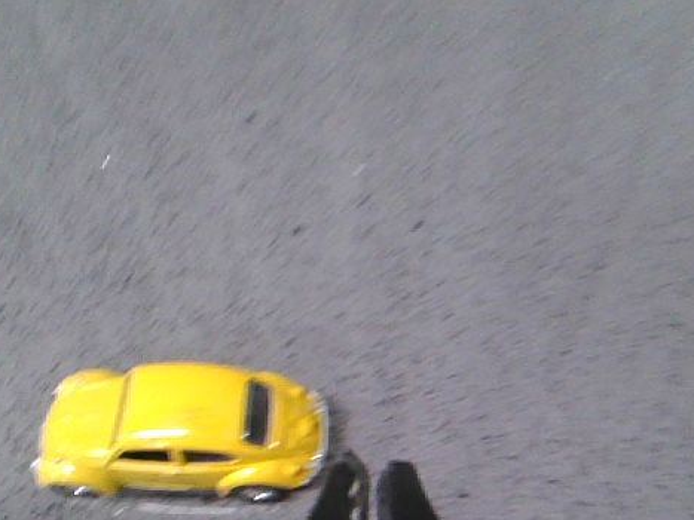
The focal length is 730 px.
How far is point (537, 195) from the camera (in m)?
0.370
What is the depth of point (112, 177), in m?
0.383
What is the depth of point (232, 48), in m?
0.447
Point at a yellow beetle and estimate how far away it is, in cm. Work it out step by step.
Position in the image: (174, 424)
Opposite edges: (42, 425), (327, 435)
Apparent size = √((327 − 42)² + (435 − 425)²) = 285 px
True size ≈ 10.8 cm
Distance from the camera = focal length × true size / apparent size = 730 × 10.8 / 285 = 27.7 cm
